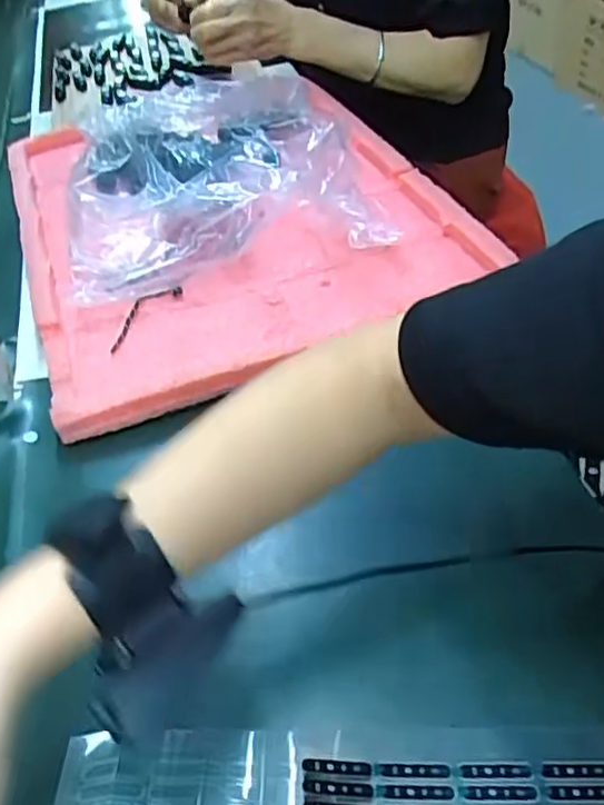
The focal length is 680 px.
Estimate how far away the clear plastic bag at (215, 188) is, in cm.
64.1
